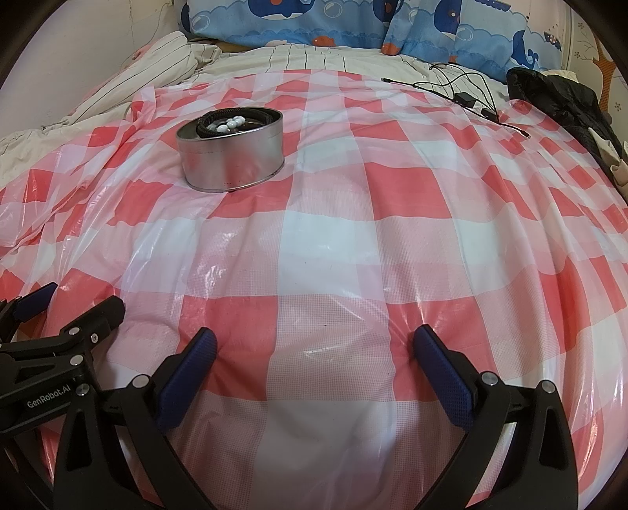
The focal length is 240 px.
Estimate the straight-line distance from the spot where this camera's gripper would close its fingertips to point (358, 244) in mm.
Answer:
53

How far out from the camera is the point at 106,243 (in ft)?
0.44

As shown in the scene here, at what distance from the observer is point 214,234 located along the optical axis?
0.467 ft

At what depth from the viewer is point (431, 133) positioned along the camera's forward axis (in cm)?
21.6

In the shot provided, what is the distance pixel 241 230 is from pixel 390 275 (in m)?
0.09

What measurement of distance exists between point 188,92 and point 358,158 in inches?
17.86

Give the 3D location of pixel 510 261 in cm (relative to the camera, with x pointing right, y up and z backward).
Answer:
(12.6, 0.1, -11.9)

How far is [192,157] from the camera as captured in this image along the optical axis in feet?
0.53

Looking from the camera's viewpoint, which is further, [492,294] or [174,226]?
[174,226]

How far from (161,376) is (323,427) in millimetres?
63

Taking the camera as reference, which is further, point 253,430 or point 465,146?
point 465,146

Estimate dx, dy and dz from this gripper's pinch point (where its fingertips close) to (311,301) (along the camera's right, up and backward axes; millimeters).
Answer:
(-2, 18, 12)

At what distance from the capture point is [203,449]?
69 millimetres

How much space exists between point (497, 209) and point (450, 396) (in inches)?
5.85

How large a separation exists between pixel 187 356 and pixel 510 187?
261 millimetres

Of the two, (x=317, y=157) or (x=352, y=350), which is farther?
(x=317, y=157)

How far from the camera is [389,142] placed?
0.20 metres

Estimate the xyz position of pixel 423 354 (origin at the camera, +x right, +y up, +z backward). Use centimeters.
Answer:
(4.8, -4.0, -9.3)

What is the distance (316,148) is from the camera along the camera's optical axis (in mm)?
203

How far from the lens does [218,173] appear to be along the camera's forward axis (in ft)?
0.56

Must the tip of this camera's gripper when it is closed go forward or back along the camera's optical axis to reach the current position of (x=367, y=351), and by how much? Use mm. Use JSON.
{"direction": "back", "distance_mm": 28}

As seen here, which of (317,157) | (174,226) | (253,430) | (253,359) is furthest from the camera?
(317,157)

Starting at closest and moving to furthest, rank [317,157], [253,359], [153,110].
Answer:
[253,359] < [317,157] < [153,110]

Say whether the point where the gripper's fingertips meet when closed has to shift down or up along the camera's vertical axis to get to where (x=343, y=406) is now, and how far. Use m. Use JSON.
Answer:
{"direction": "down", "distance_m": 0.021}

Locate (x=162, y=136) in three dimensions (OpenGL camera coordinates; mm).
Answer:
(-166, 139, -198)

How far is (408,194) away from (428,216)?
0.87 inches

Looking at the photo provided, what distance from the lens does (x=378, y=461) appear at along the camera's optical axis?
0.224ft
